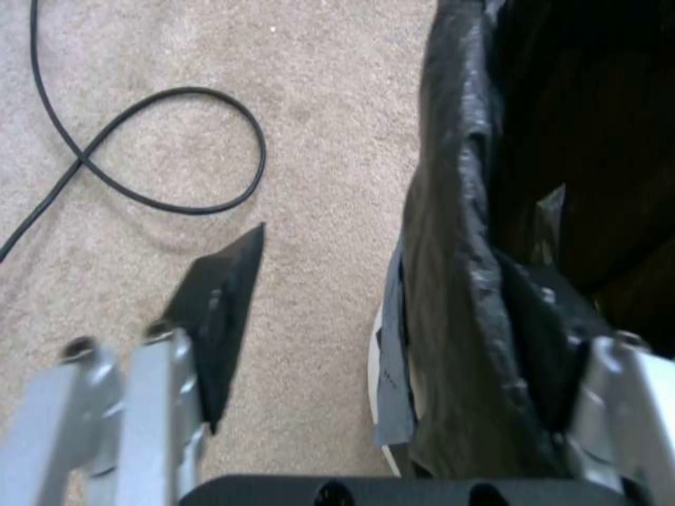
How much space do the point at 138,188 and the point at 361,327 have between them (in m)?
0.268

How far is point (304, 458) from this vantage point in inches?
12.46

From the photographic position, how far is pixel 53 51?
16.45 inches

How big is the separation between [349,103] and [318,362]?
0.250m

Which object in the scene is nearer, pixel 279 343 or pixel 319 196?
pixel 279 343

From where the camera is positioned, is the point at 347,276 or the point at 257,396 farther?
the point at 347,276

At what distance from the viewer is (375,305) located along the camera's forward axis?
1.204 feet

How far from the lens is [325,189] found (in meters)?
0.402

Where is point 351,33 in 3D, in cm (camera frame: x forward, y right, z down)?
(48.0, 1.9, -23.2)

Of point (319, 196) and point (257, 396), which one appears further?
point (319, 196)

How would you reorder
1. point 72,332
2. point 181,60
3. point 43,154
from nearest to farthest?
1. point 72,332
2. point 43,154
3. point 181,60

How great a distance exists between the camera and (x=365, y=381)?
0.343 metres

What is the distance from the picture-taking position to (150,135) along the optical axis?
0.397 metres

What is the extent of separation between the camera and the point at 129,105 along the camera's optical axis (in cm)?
40.7

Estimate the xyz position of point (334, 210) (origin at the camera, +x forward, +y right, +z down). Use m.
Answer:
(0.395, -0.004, -0.037)

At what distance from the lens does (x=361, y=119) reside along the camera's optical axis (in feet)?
1.433

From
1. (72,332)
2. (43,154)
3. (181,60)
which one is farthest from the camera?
(181,60)

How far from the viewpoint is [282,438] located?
32.0 centimetres

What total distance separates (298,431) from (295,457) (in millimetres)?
17

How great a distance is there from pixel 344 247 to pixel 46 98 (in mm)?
356

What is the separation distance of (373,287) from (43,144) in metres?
0.382

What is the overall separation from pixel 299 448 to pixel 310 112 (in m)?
0.292

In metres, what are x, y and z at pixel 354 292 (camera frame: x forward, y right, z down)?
(0.369, 0.018, 0.031)
